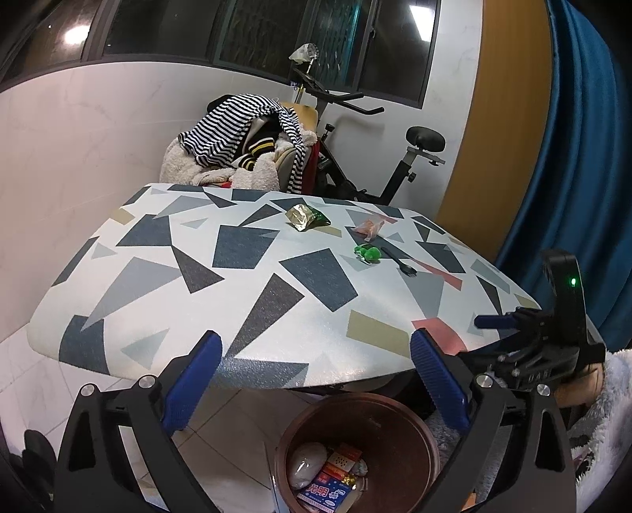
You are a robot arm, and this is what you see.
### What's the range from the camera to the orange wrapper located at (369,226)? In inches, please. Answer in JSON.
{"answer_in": 20.6}

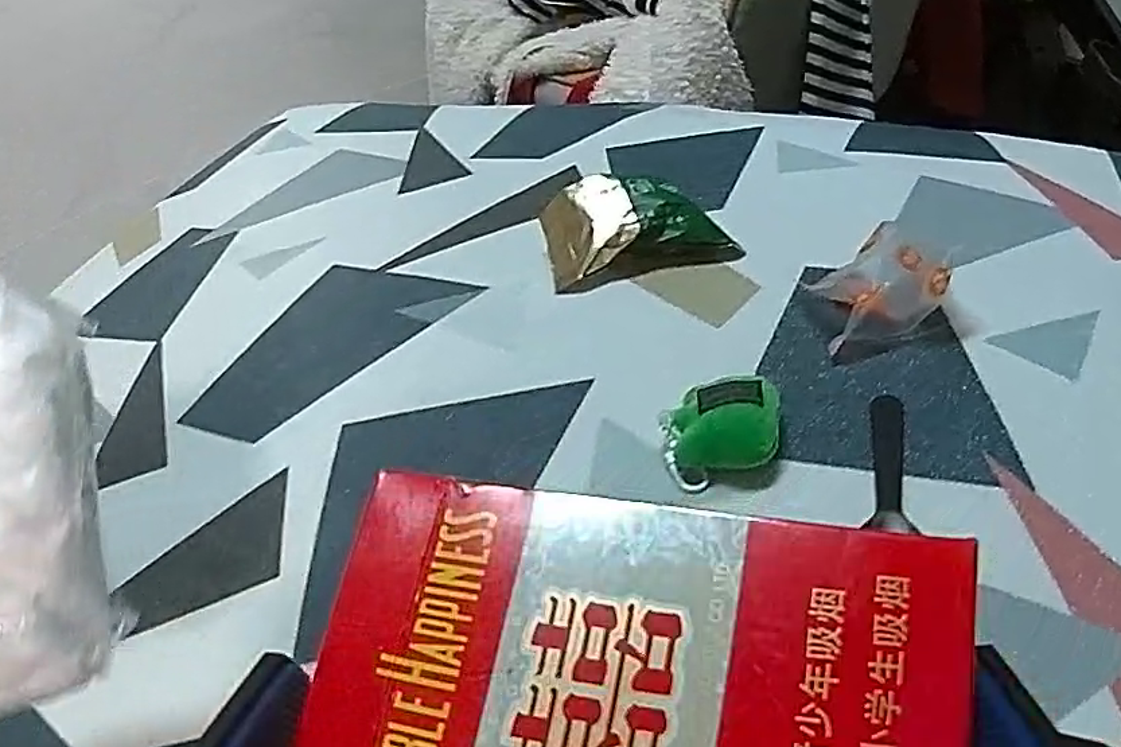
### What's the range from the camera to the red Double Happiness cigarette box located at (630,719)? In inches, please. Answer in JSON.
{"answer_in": 3.8}

